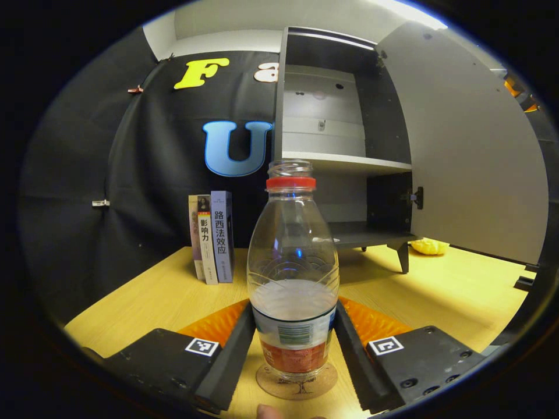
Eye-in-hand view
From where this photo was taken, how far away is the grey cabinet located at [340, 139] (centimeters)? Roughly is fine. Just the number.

67

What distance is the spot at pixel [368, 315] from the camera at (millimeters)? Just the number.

95

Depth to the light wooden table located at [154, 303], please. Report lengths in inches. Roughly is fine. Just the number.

12

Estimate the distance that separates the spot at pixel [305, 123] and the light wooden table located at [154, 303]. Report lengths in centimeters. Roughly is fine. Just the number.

79

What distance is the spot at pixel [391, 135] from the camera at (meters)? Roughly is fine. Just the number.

0.49

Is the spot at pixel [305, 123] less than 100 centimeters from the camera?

Yes.

